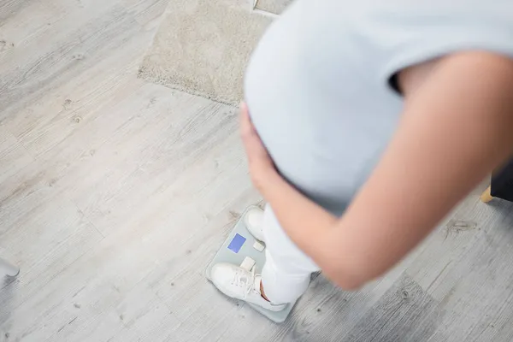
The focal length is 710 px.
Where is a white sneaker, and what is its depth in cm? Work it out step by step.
Location: (240, 285)
Edges: (212, 268), (281, 309)
Apparent span = sqrt((281 - 212)^2 + (309 - 268)^2) = 80 px
True span ≈ 24.3 cm
Depth = focal length * true span / apparent span = 710 * 24.3 / 80 = 215.7 cm
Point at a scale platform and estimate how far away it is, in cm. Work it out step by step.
Location: (238, 255)
Edges: (232, 230), (278, 322)
Apparent span = sqrt((278 - 232)^2 + (322 - 230)^2) = 103 px
True span ≈ 32.9 cm
Depth = focal length * true span / apparent span = 710 * 32.9 / 103 = 226.8 cm
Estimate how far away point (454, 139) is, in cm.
109.5
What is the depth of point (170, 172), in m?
2.376
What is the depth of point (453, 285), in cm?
224.7
